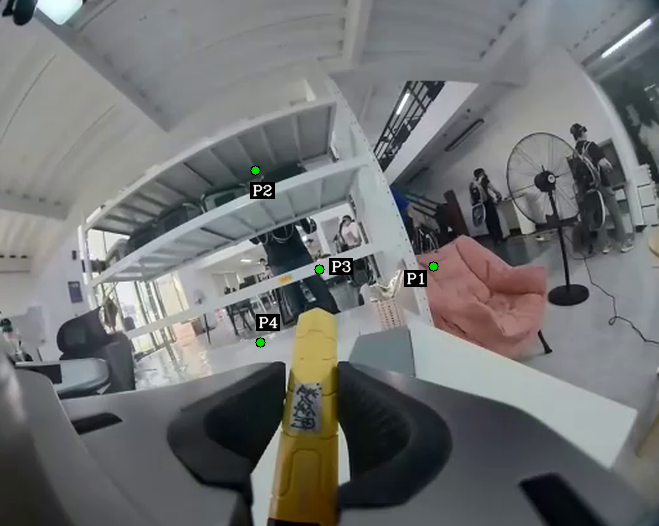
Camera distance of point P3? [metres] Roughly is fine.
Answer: 0.9 m
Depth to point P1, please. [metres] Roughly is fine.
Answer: 1.4 m
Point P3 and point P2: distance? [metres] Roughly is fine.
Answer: 1.1 m
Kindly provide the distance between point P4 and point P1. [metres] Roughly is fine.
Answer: 1.4 m
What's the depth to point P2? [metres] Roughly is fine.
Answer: 1.4 m
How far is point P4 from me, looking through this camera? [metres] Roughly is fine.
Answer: 1.4 m
